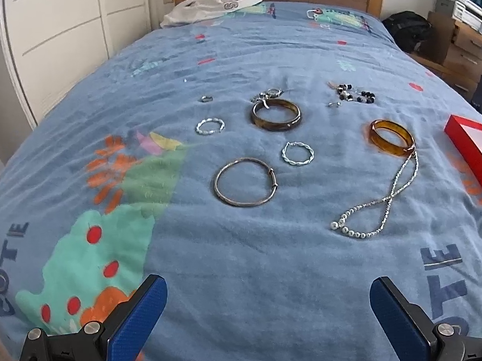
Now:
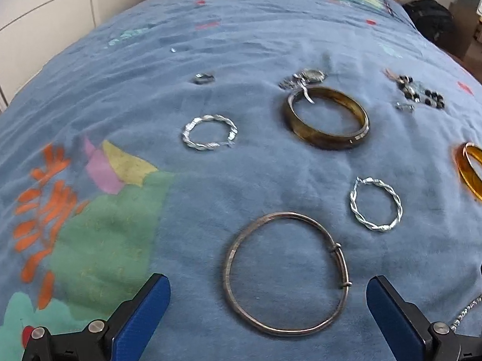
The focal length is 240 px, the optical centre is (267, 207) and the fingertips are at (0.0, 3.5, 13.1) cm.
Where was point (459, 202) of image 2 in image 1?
[360, 151]
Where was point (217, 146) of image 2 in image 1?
[214, 132]
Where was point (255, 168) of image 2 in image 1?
[232, 139]
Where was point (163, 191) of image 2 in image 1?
[186, 151]
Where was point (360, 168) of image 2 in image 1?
[291, 138]
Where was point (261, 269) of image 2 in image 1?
[232, 179]
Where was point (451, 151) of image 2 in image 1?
[364, 125]
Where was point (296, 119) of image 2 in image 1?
[255, 117]
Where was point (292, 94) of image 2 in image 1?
[256, 104]
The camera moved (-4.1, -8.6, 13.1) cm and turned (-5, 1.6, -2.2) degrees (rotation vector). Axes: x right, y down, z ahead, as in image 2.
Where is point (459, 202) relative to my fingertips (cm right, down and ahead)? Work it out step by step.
Match in image 1: (360, 151)
Lens distortion: too large to triangulate
Depth by eye ≈ 14.7 cm
Right of the camera ≈ 15.4 cm
Down from the camera ≈ -0.5 cm
Offset = (right, down, depth) - fingertips = (15.4, -0.5, 14.7) - (0.0, 3.5, 13.1) = (15.4, -4.0, 1.6) cm
Would closing now pinch that exact spot? no
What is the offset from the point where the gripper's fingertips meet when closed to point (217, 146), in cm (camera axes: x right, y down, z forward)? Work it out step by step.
Match in image 1: (214, 132)
Lens distortion: too large to triangulate
Depth by eye ≈ 15.8 cm
Right of the camera ≈ -3.4 cm
Down from the camera ≈ -4.2 cm
Offset = (right, down, depth) - fingertips = (-3.4, -4.2, 15.8) - (0.0, 3.5, 13.1) = (-3.4, -7.7, 2.7) cm
Would closing now pinch that exact spot? no
